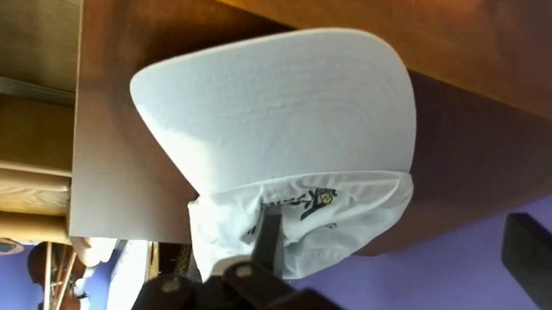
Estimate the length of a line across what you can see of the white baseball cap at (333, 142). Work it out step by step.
Physical size: about 13.3 cm
Endpoints: (187, 180), (415, 121)
Apparent size = sqrt((415 - 187)^2 + (180 - 121)^2) = 236 px
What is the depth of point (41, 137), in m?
2.23
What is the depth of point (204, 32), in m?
0.18
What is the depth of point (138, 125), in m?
0.24
